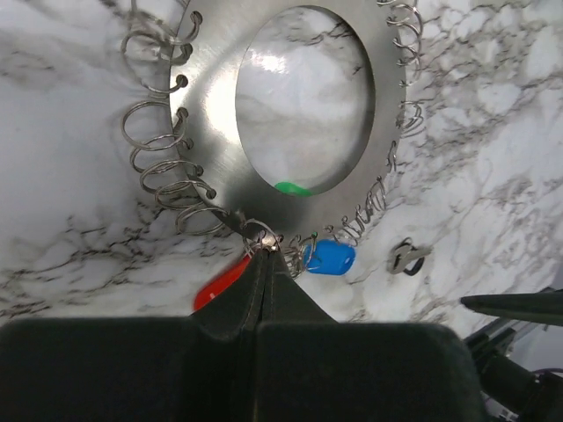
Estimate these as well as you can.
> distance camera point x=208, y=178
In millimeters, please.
Roughly 149 millimeters from the viewpoint.
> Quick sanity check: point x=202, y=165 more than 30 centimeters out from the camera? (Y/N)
N
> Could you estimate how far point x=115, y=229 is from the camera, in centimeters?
It's roughly 13.7 centimeters from the lens.
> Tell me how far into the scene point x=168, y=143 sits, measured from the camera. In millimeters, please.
Roughly 138 millimeters.
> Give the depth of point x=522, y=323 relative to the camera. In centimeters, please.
Roughly 60.6 centimeters.
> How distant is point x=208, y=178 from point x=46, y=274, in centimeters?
About 7.2 centimeters, straight-line.
